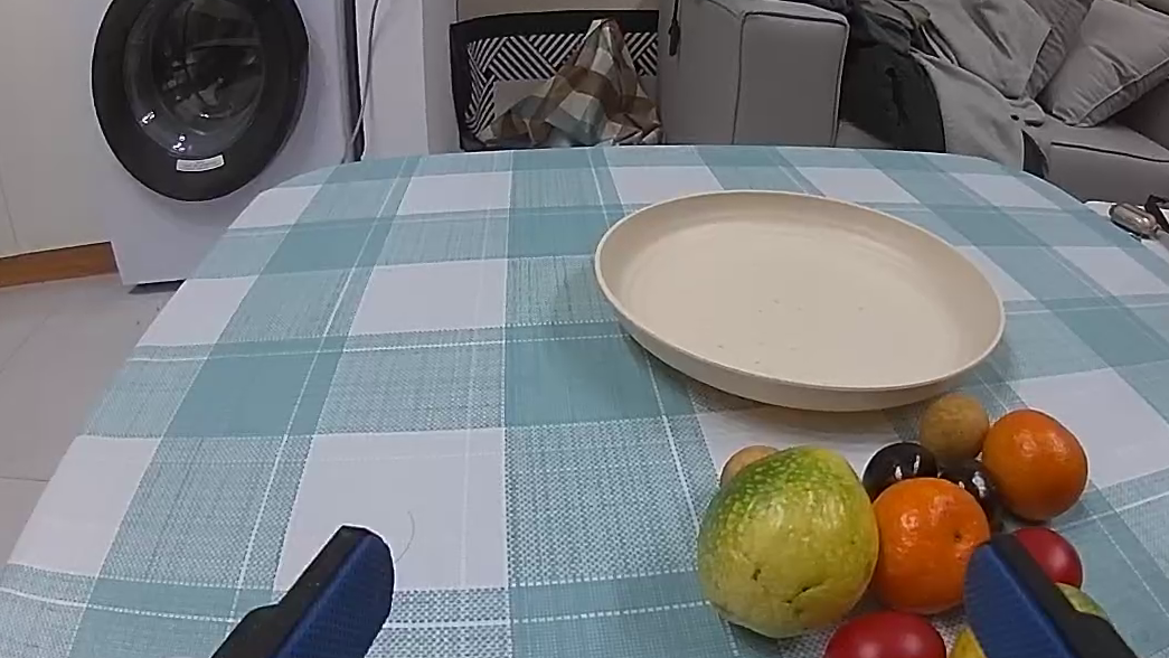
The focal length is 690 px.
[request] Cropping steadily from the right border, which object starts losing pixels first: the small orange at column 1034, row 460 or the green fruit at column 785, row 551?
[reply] the small orange
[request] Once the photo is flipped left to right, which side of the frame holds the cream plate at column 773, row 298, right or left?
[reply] left
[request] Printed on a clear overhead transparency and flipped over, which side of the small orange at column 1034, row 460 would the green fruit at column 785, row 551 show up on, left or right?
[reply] right
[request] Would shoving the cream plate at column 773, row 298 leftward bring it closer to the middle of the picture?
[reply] yes
